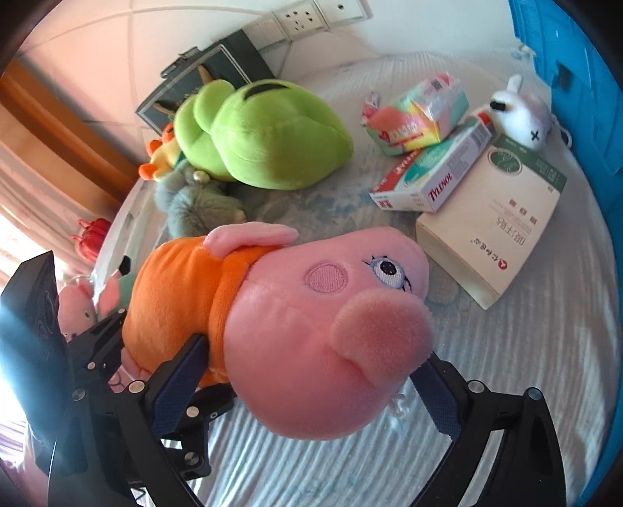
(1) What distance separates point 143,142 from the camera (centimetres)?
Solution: 59.0 cm
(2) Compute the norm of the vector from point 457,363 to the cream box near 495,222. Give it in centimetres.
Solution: 9.8 cm
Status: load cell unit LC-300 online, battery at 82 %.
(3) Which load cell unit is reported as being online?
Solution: The load cell unit reported as online is LC-300.
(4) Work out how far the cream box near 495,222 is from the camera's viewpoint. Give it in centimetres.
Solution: 12.5 cm
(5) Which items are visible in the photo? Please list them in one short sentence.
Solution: The photo shows several plush toys, including a pink one and a green one, a cream box, a red-and-white box, a colourful pack, a dark case and wall sockets.
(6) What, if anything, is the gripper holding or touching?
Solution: The gripper has its jaws around a pink pig plush toy dressed in orange.
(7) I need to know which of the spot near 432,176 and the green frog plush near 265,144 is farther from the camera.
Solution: The green frog plush
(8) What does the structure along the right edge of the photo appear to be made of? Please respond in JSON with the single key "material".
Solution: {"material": "plastic"}
